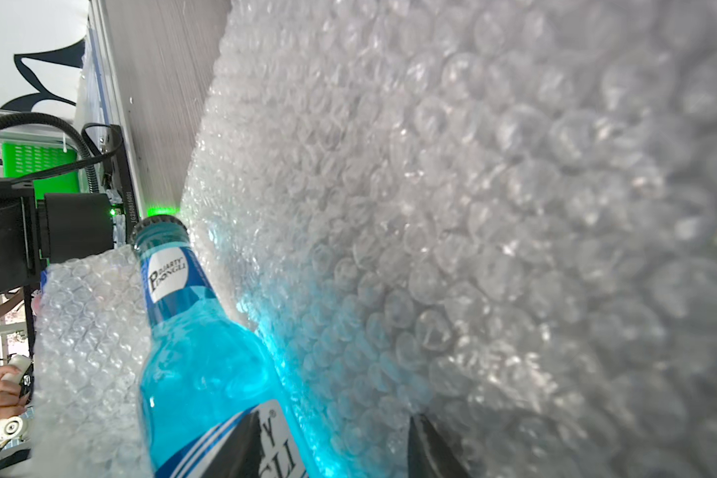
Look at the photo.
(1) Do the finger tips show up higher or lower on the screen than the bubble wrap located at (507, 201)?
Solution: lower
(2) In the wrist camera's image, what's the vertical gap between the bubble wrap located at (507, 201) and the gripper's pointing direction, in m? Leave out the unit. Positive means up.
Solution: +0.062
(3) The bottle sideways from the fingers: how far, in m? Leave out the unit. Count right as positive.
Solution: -0.049
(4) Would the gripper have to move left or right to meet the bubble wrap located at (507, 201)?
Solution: right
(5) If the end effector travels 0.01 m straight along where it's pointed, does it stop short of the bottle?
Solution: yes
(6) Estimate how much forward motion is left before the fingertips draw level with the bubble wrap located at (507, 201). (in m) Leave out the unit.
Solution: 0.006
